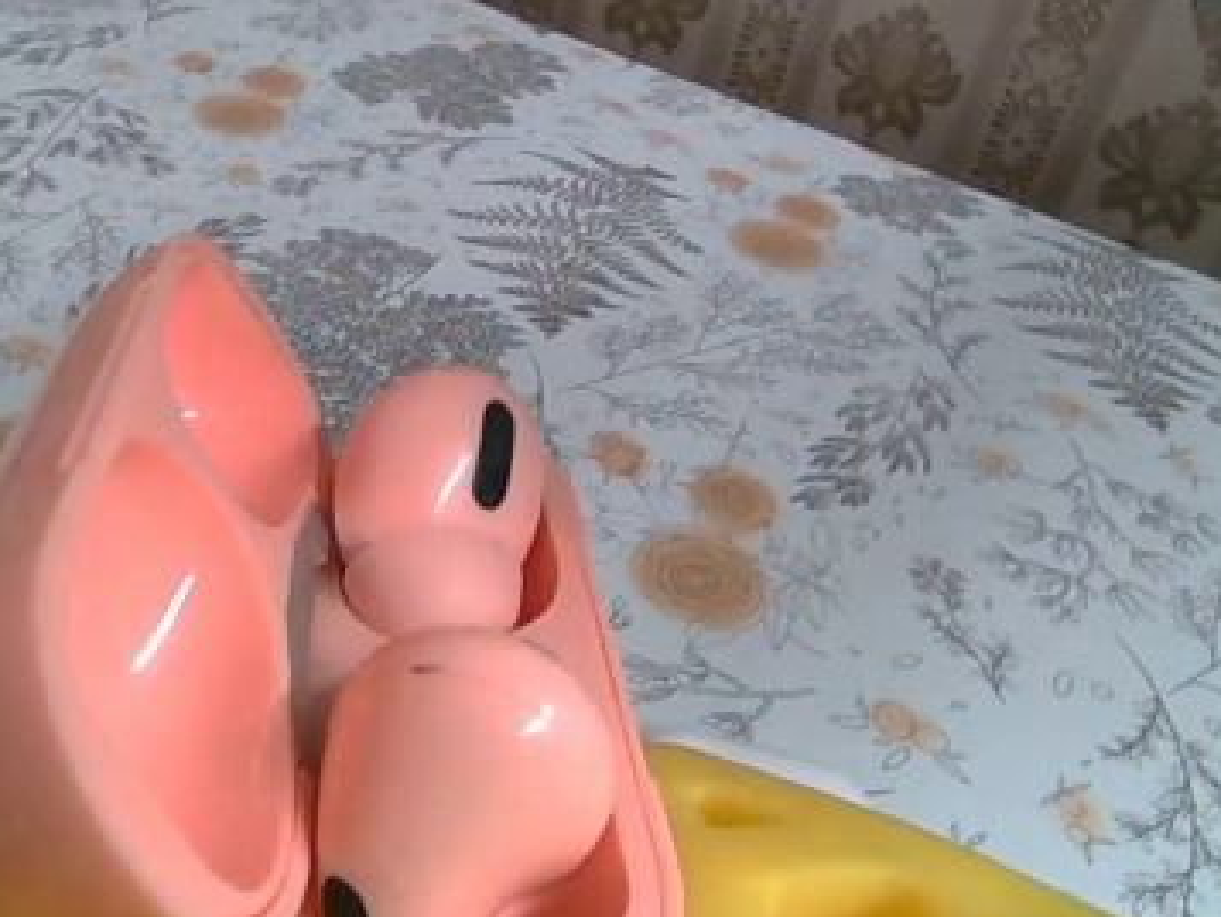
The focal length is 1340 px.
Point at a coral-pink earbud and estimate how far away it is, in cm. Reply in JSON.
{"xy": [466, 785], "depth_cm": 6.2}
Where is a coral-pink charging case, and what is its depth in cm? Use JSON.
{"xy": [100, 781], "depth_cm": 5.2}
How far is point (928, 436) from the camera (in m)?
0.46
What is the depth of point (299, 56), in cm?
64.9
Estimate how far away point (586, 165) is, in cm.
59.9
